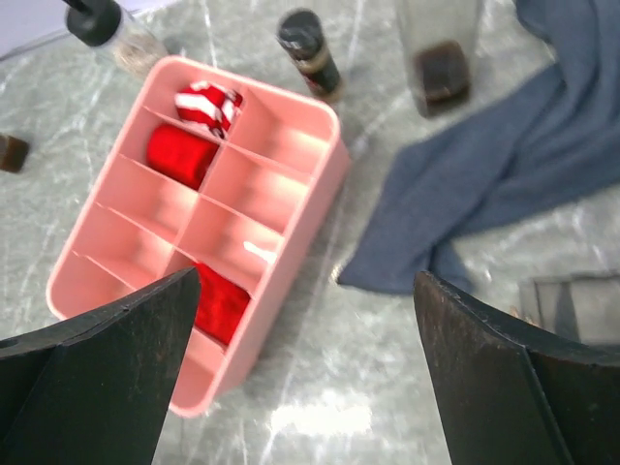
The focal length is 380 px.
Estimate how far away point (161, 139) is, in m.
0.431
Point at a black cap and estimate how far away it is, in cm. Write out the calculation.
Location: (93, 19)
Edge pixels: (66, 23), (119, 23)
Size in the image = 119 - 66 = 53 px
Actual size ≈ 5.9 cm
Depth = focal length * actual size / size in the image = 380 * 5.9 / 53 = 42.3 cm
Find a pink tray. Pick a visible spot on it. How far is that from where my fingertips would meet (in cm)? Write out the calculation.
Where the fingertips would meet: pixel (304, 278), depth ≈ 14.9 cm
Pink tray: pixel (242, 188), depth ≈ 44.3 cm
Forward = object depth - fingertip depth = 44.3 - 14.9 = 29.4 cm
Right of the fingertips ≈ -8.2 cm
Down from the fingertips ≈ -6.8 cm
Distance = sqrt(forward^2 + right^2 + down^2) = sqrt(29.4^2 + (-8.2)^2 + (-6.8)^2) = 31.3 cm
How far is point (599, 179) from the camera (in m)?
0.327
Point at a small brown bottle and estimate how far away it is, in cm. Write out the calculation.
Location: (300, 31)
Edge pixels: (294, 63), (329, 49)
Size in the image = sqrt((329 - 294)^2 + (63 - 49)^2) = 38 px
Actual size ≈ 3.5 cm
Depth = focal length * actual size / size in the image = 380 * 3.5 / 38 = 35.0 cm
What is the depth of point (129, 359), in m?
0.096
